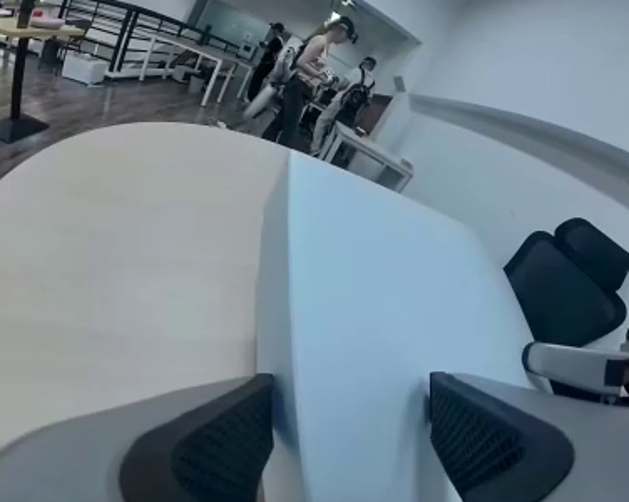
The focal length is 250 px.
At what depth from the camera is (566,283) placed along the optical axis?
67.8 centimetres

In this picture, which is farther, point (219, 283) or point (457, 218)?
point (457, 218)

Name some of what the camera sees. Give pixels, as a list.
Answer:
- folder (373, 278)

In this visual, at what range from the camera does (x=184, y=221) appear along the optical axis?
29.0 centimetres

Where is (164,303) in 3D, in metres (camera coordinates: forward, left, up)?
(0.202, 0.128, -0.045)

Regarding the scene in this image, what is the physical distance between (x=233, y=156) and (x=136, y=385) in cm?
45.3

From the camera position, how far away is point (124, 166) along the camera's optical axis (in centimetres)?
30.6

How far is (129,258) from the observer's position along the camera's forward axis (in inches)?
8.45

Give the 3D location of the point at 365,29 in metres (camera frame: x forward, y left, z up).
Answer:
(4.289, -0.960, 4.795)

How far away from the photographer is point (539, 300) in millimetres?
748

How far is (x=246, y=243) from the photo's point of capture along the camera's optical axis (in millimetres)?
314

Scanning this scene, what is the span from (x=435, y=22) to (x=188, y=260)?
3.708 meters

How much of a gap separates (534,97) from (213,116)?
11.621 feet

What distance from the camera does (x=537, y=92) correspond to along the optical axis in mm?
953

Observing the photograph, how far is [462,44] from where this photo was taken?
72.07 inches

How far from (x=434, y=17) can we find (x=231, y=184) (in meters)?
3.552

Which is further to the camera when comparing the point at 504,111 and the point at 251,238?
the point at 504,111

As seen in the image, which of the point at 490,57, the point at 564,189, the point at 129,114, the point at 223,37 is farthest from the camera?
the point at 223,37
